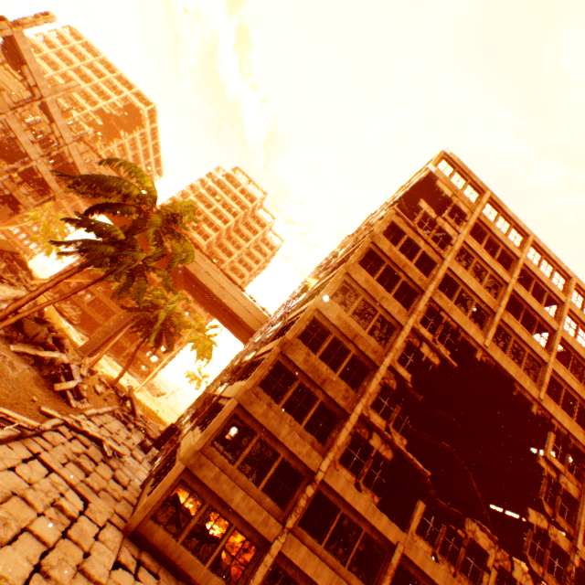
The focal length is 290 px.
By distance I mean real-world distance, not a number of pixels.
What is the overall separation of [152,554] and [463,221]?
25458mm

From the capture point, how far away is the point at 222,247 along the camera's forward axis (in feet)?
236

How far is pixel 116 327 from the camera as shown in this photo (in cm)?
4031

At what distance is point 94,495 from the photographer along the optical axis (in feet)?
35.4

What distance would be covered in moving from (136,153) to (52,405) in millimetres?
73574

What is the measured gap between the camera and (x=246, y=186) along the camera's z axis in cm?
6994

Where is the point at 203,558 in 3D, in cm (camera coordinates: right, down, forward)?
(-359, 1072, 1177)

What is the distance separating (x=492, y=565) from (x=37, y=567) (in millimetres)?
19041

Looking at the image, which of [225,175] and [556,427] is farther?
[225,175]

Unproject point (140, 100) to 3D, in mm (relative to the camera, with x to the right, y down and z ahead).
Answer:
(-35316, -44649, 67875)

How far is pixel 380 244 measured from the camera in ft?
59.6

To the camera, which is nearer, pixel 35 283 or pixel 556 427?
pixel 556 427

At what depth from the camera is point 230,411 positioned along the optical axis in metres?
12.6

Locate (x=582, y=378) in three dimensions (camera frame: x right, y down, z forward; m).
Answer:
(20.71, 6.16, 20.88)

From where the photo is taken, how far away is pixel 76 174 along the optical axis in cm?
3225

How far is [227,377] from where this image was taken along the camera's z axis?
22.3 m

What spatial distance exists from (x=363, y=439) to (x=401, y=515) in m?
15.2

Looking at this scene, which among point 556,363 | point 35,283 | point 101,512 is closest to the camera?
point 101,512

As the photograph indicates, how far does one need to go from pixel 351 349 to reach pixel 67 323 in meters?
47.2

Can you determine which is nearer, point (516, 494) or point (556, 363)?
point (556, 363)

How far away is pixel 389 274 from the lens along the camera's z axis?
19.5 m

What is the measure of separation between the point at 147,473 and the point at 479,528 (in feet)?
59.6

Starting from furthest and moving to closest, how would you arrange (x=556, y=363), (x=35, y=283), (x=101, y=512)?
1. (x=35, y=283)
2. (x=556, y=363)
3. (x=101, y=512)
